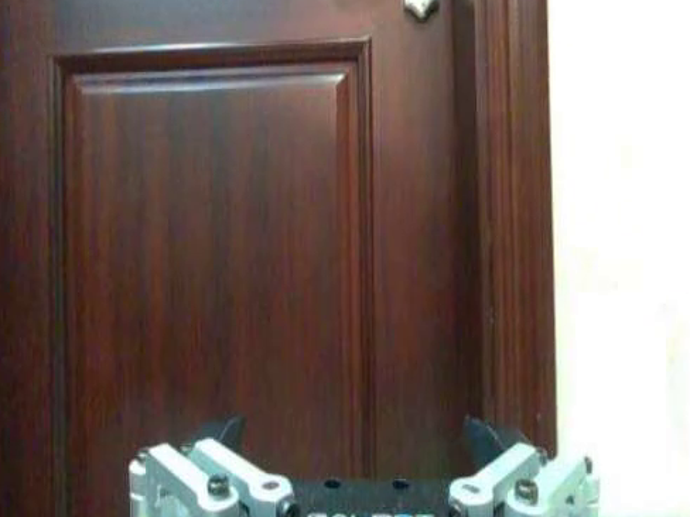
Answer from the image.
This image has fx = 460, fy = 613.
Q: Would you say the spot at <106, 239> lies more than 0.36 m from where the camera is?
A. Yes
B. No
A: A. Yes
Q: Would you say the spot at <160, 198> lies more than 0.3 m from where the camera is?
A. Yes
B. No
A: A. Yes
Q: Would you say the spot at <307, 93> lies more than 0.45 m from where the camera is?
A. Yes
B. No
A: A. Yes
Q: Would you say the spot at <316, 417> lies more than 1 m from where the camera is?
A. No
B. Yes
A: A. No
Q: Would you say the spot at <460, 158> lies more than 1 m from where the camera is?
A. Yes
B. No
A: B. No
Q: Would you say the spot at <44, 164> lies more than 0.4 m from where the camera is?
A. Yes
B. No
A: A. Yes
